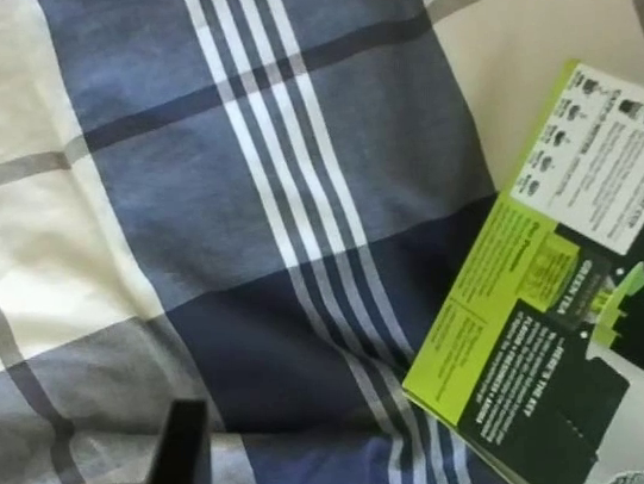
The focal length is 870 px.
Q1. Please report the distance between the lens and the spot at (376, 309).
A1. Estimated at 36.8 centimeters.

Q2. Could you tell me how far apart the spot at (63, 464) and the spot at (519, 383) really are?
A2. Somewhere around 19.7 centimeters.

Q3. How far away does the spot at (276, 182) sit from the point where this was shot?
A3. Depth: 37.2 centimeters.

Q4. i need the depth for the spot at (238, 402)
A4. Roughly 36.6 centimeters from the viewpoint.

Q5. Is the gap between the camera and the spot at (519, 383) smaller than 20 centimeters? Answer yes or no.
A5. No.

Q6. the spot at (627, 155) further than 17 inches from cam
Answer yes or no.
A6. No.

